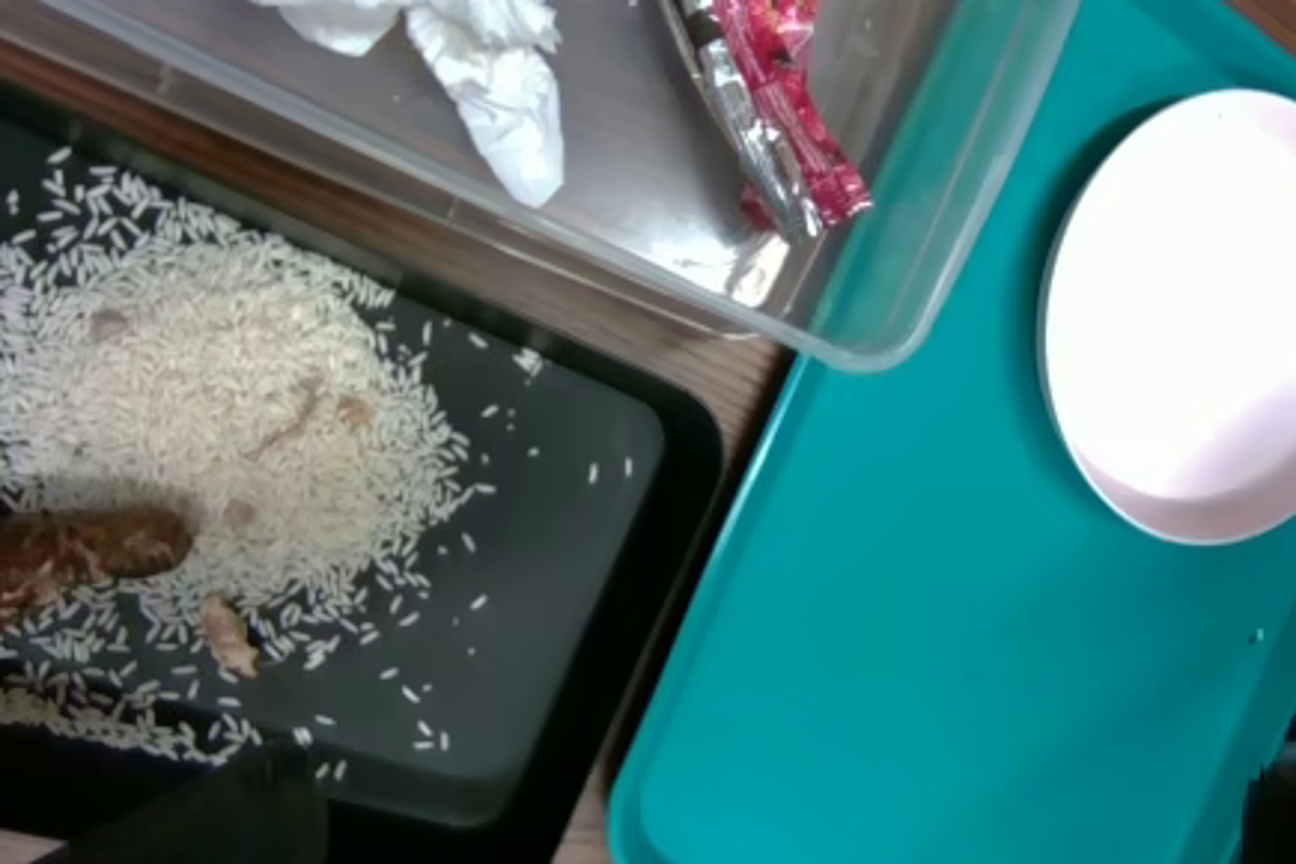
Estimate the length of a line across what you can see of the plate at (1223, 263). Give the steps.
Physical size ≈ 18.6 cm
Opposite edges: (1218, 93), (1218, 543)
Apparent size = 543 − 93 = 450 px
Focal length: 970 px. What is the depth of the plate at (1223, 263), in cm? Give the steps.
Distance from the camera = focal length × physical size / apparent size = 970 × 18.6 / 450 = 40.1 cm
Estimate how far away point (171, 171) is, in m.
0.276
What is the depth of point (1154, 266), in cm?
40.0
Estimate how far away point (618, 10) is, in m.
0.314
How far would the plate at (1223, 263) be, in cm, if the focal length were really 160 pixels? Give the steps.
Distance from the camera = focal length × physical size / apparent size = 160 × 18.6 / 450 = 6.6 cm
